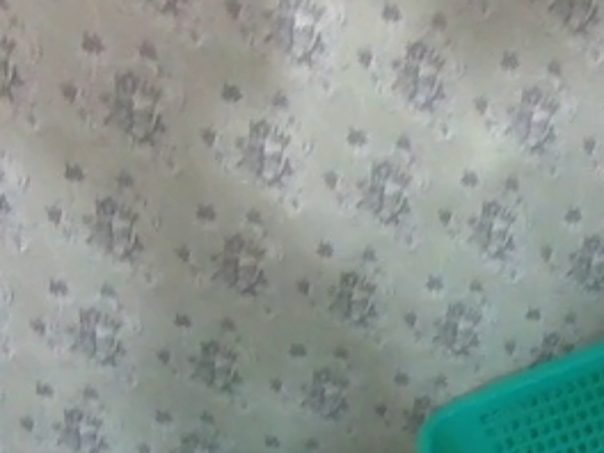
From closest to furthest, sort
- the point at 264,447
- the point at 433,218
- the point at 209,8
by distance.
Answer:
the point at 209,8
the point at 433,218
the point at 264,447

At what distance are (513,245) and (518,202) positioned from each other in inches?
1.38

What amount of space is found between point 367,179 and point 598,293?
209 mm

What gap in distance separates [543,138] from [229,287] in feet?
0.81

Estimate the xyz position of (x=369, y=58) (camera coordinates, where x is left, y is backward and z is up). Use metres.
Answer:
(-0.046, -0.596, 0.110)

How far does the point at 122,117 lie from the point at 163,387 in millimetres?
209

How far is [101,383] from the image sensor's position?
0.69 m

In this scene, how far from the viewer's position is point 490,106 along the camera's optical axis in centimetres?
61.1

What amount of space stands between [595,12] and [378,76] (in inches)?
6.00

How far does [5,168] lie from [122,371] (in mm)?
169

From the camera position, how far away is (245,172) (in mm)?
626

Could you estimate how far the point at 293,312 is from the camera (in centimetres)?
67.2

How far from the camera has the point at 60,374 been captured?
68.6cm

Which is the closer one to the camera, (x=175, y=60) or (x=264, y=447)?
(x=175, y=60)

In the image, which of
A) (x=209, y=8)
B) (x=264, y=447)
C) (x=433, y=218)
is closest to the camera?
(x=209, y=8)

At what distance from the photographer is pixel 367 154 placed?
2.046 ft

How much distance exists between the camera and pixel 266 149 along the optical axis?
62.0 centimetres

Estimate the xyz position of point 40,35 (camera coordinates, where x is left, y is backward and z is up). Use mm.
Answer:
(154, -586, 114)

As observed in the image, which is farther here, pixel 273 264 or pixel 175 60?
pixel 273 264

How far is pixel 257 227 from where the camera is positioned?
0.64 meters

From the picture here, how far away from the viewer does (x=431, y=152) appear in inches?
24.57

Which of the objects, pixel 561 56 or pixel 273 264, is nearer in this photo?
pixel 561 56

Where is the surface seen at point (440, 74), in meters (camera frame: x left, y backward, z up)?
(-0.093, -0.601, 0.102)
